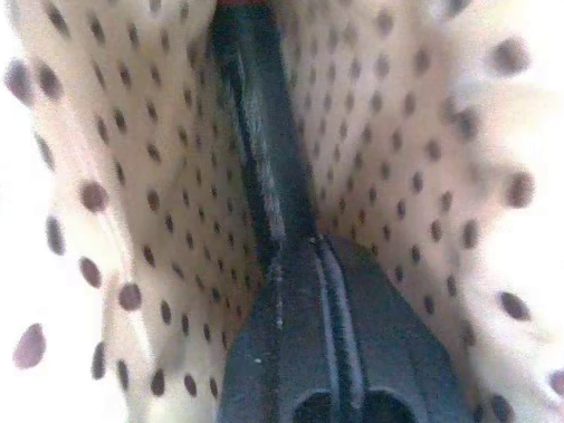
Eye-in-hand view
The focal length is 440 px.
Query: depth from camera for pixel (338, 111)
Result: Approximately 10.5 cm.
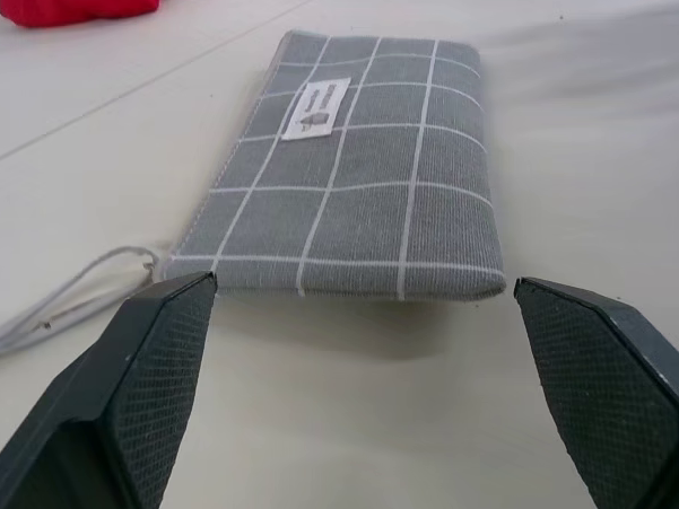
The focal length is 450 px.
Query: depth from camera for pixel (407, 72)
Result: Approximately 24.0 cm.
